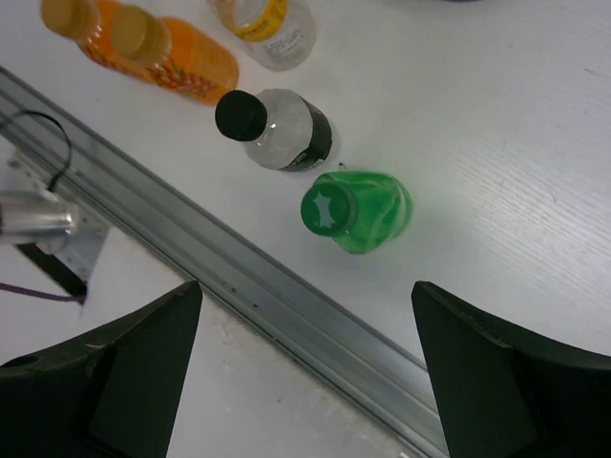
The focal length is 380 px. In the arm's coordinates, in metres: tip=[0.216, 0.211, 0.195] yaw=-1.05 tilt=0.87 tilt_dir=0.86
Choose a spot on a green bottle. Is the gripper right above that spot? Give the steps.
Green bottle: pixel (359, 209)
Spot straight below the gripper: (390, 248)
Offset right in the image ~ 0.006 m, after correcting for the viewing angle (in raw pixels, the point is left of the landing spot)
Offset up in the image ~ 0.032 m
Image right, in the arm's axes = (cos(yaw), sin(yaw)) = (cos(-1.05), sin(-1.05)) = (0.498, -0.867)
Image up, in the arm's axes = (-sin(yaw), cos(yaw)) = (0.867, 0.498)
Move = offset right * image right + offset up * image up = 0.006 * (0.498, -0.867) + 0.032 * (0.867, 0.498) = (0.031, 0.011) m
Target = tip + move = (0.216, 0.211) + (0.031, 0.011) = (0.247, 0.222) m
Distance to move = sqrt(0.031**2 + 0.011**2) = 0.033 m
Lined up (within 0.02 m)? 0.033 >= 0.02, so no
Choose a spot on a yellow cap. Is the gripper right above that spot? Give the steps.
Yellow cap: pixel (67, 18)
Spot straight below the gripper: (390, 248)
Offset right in the image ~ -0.248 m
Offset up in the image ~ 0.198 m
Image right, in the arm's axes = (cos(yaw), sin(yaw)) = (cos(-1.05), sin(-1.05)) = (0.498, -0.867)
Image up, in the arm's axes = (-sin(yaw), cos(yaw)) = (0.867, 0.498)
Move = offset right * image right + offset up * image up = -0.248 * (0.498, -0.867) + 0.198 * (0.867, 0.498) = (0.048, 0.314) m
Target = tip + move = (0.216, 0.211) + (0.048, 0.314) = (0.264, 0.525) m
Distance to move = sqrt(0.048**2 + 0.314**2) = 0.318 m
Lined up (within 0.02 m)? 0.318 >= 0.02, so no
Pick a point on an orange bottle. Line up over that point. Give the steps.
Orange bottle: pixel (183, 59)
Spot straight below the gripper: (390, 248)
Offset right in the image ~ -0.162 m
Offset up in the image ~ 0.166 m
Image right, in the arm's axes = (cos(yaw), sin(yaw)) = (cos(-1.05), sin(-1.05)) = (0.498, -0.867)
Image up, in the arm's axes = (-sin(yaw), cos(yaw)) = (0.867, 0.498)
Move = offset right * image right + offset up * image up = -0.162 * (0.498, -0.867) + 0.166 * (0.867, 0.498) = (0.063, 0.223) m
Target = tip + move = (0.216, 0.211) + (0.063, 0.223) = (0.279, 0.434) m
Distance to move = sqrt(0.063**2 + 0.223**2) = 0.232 m
Lined up before the move (within 0.02 m)? 0.232 >= 0.02, so no
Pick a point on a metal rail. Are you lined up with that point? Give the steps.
Metal rail: pixel (376, 374)
Spot straight below the gripper: (390, 248)
Offset right in the image ~ -0.013 m
Offset up in the image ~ -0.122 m
Image right, in the arm's axes = (cos(yaw), sin(yaw)) = (cos(-1.05), sin(-1.05)) = (0.498, -0.867)
Image up, in the arm's axes = (-sin(yaw), cos(yaw)) = (0.867, 0.498)
Move = offset right * image right + offset up * image up = -0.013 * (0.498, -0.867) + (-0.122) * (0.867, 0.498) = (-0.112, -0.049) m
Target = tip + move = (0.216, 0.211) + (-0.112, -0.049) = (0.104, 0.162) m
Distance to move = sqrt((-0.112)**2 + (-0.049)**2) = 0.122 m
Lined up (within 0.02 m)? 0.122 >= 0.02, so no
